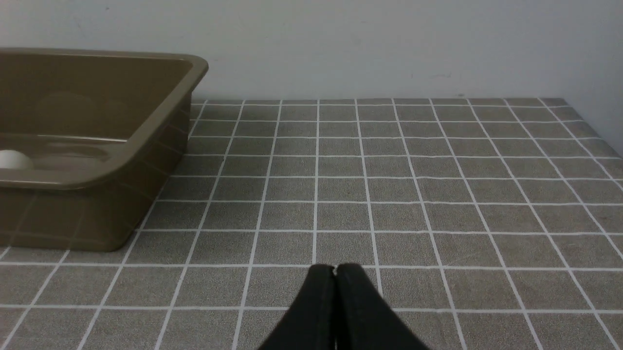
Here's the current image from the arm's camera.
What's the distance to the box at <98, 194> from the camera position, in inches? Round it. Return JSON.
=> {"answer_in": 12}
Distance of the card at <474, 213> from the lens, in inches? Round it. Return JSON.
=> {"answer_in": null}
